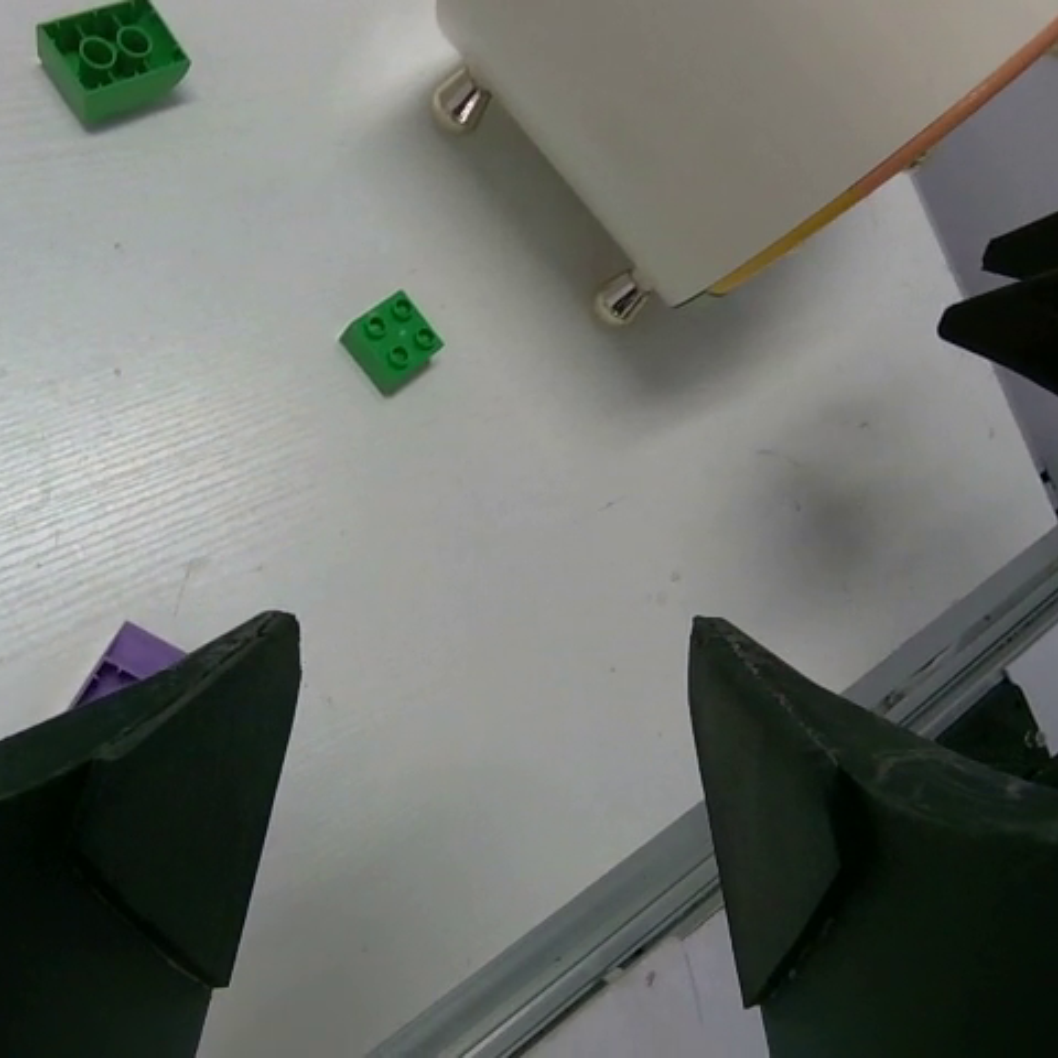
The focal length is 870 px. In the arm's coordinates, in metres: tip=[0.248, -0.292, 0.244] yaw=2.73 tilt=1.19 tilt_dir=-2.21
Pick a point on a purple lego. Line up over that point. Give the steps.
Purple lego: at (137, 655)
Going straight down, the gripper lands at: (235, 699)
Gap right in the image ≈ -0.039 m
Gap up in the image ≈ 0.015 m
Image right, in the arm's axes = (cos(yaw), sin(yaw)) = (cos(2.73), sin(2.73)) = (-0.916, 0.400)
Image up, in the arm's axes = (-sin(yaw), cos(yaw)) = (-0.400, -0.916)
Move = gap right × image right + gap up × image up = -0.039 × (-0.916, 0.400) + 0.015 × (-0.400, -0.916) = (0.030, -0.029) m
Goal = tip + move = (0.248, -0.292) + (0.030, -0.029) = (0.278, -0.321) m
Length of the move = √(0.030² + (-0.029)²) = 0.042 m
Already lined up (within 0.02 m)? 0.042 ≥ 0.02, so no
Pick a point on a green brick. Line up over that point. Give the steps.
Green brick: at (113, 60)
Going straight down, the gripper lands at: (235, 699)
Gap right in the image ≈ -0.073 m
Gap up in the image ≈ 0.248 m
Image right, in the arm's axes = (cos(yaw), sin(yaw)) = (cos(2.73), sin(2.73)) = (-0.916, 0.400)
Image up, in the arm's axes = (-sin(yaw), cos(yaw)) = (-0.400, -0.916)
Move = gap right × image right + gap up × image up = -0.073 × (-0.916, 0.400) + 0.248 × (-0.400, -0.916) = (-0.032, -0.256) m
Goal = tip + move = (0.248, -0.292) + (-0.032, -0.256) = (0.216, -0.548) m
Length of the move = √((-0.032)² + (-0.256)²) = 0.258 m
Already lined up (within 0.02 m)? 0.258 ≥ 0.02, so no
